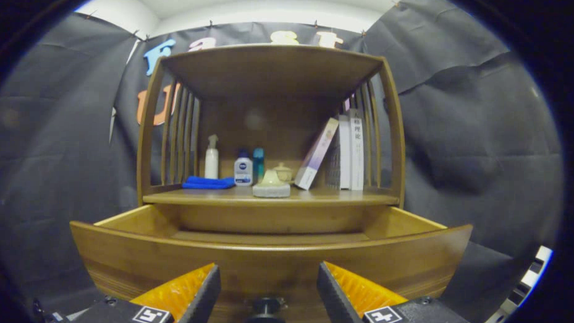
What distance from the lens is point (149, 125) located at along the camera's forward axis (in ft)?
1.177

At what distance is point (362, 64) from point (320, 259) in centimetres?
51.0

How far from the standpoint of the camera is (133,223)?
25.0 cm

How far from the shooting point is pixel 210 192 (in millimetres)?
447

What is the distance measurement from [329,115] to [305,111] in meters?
0.092

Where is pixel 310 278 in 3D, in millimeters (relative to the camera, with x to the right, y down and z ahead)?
(23, 117, 146)

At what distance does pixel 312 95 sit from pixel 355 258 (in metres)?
0.650

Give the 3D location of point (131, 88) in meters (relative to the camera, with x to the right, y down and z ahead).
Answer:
(-1.021, -0.631, 0.943)

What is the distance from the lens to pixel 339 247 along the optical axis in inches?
5.97

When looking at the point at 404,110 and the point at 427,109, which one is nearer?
the point at 427,109

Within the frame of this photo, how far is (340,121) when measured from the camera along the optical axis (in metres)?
0.561

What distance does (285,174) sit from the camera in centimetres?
61.6

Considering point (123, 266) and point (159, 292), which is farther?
point (123, 266)

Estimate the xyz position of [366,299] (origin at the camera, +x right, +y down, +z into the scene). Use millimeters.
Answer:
(46, 83, 75)

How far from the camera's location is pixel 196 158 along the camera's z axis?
65.9cm

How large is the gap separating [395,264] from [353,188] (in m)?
0.388

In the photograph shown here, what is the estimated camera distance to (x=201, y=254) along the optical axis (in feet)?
0.466

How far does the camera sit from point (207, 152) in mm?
635

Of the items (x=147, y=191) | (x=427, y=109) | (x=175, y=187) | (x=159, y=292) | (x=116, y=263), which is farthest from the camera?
(x=427, y=109)

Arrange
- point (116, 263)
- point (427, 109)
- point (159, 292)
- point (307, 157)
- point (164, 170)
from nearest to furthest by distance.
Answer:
point (159, 292) < point (116, 263) < point (164, 170) < point (307, 157) < point (427, 109)

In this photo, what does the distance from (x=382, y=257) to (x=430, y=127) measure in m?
0.896

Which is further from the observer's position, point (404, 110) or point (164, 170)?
point (404, 110)

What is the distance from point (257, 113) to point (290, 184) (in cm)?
31.9
